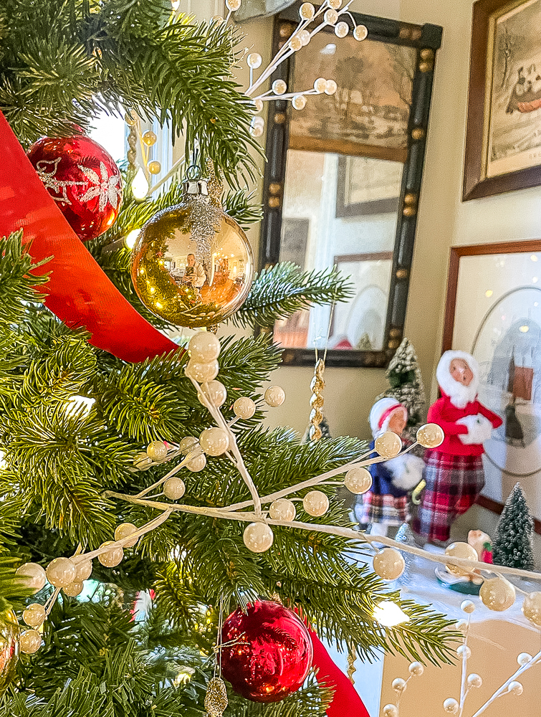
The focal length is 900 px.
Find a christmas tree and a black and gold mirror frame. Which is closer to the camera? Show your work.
Christmas tree: at (514, 533), depth ≈ 151.6 cm
Black and gold mirror frame: at (405, 183), depth ≈ 179.4 cm
Depths: 151.6 < 179.4
Closer to the camera: christmas tree
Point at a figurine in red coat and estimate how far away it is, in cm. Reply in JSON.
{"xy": [456, 447], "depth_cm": 161.0}
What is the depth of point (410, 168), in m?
1.79
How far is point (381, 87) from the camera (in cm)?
173.9
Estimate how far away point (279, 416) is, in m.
1.82
